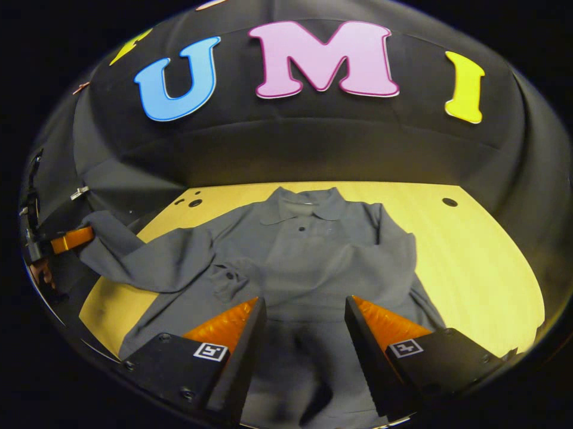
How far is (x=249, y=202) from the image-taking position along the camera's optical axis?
554 mm

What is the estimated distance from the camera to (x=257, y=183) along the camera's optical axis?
0.66m

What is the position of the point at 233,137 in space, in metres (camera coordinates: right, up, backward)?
(-0.158, 0.258, -0.510)

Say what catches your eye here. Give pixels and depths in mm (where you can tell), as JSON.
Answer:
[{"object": "grey long-sleeved polo shirt", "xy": [304, 250], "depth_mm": 349}, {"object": "wooden table", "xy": [483, 268]}]

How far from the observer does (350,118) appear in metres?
0.42

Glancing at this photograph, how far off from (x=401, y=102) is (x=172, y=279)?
68.4 cm

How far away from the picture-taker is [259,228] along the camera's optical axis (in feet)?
1.42

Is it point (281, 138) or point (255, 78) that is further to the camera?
point (281, 138)

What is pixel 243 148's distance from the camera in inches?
21.25

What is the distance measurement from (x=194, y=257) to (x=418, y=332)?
37.6 cm

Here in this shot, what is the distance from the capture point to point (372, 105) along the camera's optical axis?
1.234 ft

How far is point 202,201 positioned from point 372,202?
53.1 centimetres

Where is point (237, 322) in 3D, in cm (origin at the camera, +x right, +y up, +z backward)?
(-3.2, -7.6, -10.0)

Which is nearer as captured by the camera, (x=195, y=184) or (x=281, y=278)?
(x=281, y=278)

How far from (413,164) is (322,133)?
312 millimetres

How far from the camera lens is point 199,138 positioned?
1.690 ft

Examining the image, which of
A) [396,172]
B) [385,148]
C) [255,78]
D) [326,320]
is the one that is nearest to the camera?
[326,320]

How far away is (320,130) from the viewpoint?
0.47m
